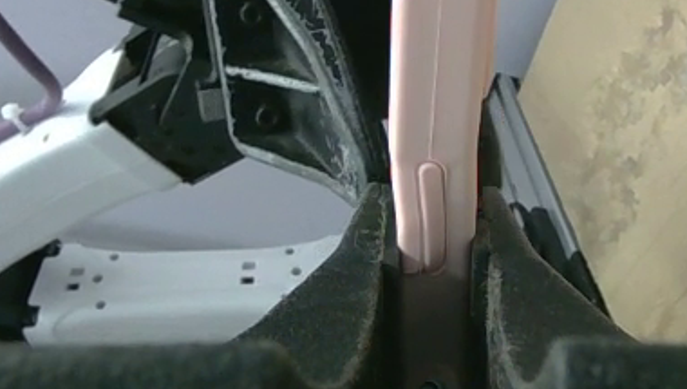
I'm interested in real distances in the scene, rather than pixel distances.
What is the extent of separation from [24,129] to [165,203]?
43.3 cm

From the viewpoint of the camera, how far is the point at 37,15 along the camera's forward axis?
2.292ft

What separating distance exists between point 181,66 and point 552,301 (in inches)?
10.57

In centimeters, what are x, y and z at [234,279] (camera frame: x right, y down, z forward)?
(-6.4, 5.0, 49.4)

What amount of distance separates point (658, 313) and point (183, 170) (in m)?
0.269

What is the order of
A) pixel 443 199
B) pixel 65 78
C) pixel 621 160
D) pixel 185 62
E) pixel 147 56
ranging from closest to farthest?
pixel 443 199 < pixel 185 62 < pixel 147 56 < pixel 621 160 < pixel 65 78

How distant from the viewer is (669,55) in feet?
1.501

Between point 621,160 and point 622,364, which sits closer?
point 622,364

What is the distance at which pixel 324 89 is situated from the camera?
0.601ft

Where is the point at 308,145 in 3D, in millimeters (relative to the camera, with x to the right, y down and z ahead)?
(-9, -14, 215)

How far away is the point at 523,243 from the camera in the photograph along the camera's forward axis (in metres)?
0.110

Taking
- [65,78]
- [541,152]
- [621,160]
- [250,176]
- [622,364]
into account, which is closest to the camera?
[622,364]

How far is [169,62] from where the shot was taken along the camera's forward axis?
13.44 inches

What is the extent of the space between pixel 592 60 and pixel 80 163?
36.7 centimetres

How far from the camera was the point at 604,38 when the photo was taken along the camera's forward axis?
1.810ft

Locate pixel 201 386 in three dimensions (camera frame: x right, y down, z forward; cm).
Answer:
(-0.6, 0.8, 3.5)

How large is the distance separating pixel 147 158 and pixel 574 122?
340mm

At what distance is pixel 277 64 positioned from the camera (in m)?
0.222

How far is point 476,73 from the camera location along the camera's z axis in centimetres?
9.6

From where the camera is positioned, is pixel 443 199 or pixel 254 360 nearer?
pixel 254 360

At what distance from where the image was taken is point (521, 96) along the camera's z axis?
0.696 m

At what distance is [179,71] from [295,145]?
0.425ft

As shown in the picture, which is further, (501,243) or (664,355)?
(501,243)
